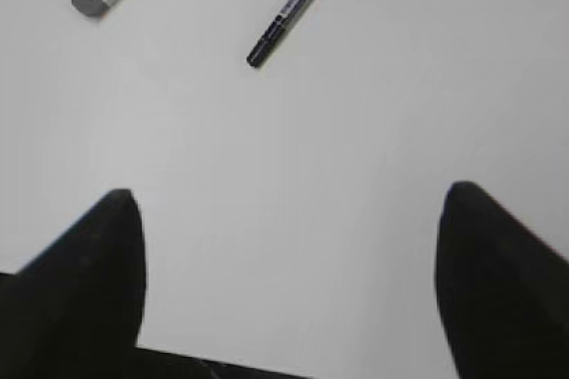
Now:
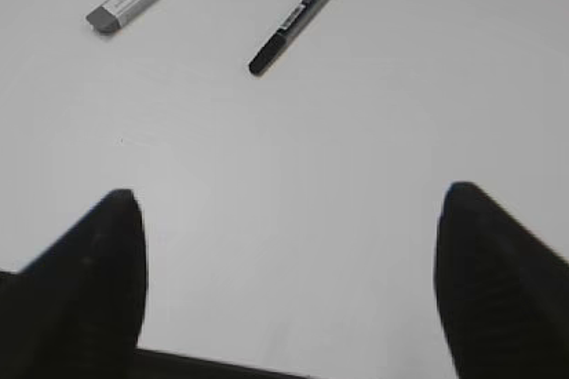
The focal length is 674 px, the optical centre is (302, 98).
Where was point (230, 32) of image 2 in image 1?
[226, 14]
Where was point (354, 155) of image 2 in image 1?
[354, 160]
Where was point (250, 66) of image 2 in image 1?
[247, 59]
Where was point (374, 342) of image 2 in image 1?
[366, 349]
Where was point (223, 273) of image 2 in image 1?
[227, 282]
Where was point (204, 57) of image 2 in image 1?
[199, 45]
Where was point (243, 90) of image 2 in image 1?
[241, 85]
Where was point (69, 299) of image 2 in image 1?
on the gripper
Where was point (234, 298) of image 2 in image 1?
[238, 306]
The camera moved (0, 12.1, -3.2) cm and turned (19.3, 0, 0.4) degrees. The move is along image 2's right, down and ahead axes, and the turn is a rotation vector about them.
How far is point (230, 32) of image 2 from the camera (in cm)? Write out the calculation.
Match in image 1: (226, 14)
Lens distortion: small
Corrected for the turn = (226, 14) rotated by (-19.3, 0, -0.4) degrees = (225, 244)
Disparity in y = 244 - 32 = 212 px
Pixels from centre = 244 - 98 = 146 px
Depth = (focal length × move down - pixels from centre × move ahead) / disparity = (674 × 12.1 - 146 × (-3.2)) / 212 = (8155.4 - (-467.2)) / 212 = 8622.6 / 212 = 40.7 cm
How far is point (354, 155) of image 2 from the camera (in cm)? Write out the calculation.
Match in image 1: (354, 160)
Lens distortion: small
Corrected for the turn = (354, 160) rotated by (-19.3, 0, -0.4) degrees = (360, 406)
Disparity in y = 406 - 155 = 251 px
Pixels from centre = 406 - 98 = 308 px
Depth = (focal length × move down - pixels from centre × move ahead) / disparity = (674 × 12.1 - 308 × (-3.2)) / 251 = (8155.4 - (-985.6)) / 251 = 9141 / 251 = 36.4 cm
